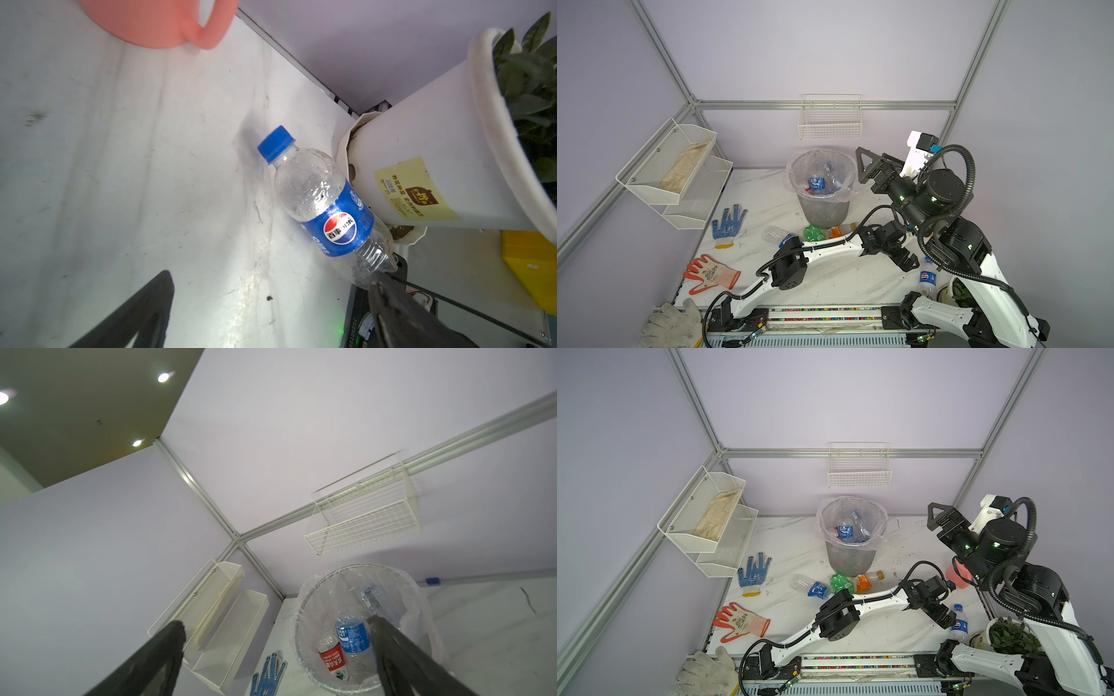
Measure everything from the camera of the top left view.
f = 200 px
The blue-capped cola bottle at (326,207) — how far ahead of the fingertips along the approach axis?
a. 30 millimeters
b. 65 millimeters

b.

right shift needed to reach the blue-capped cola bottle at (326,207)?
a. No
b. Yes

b.

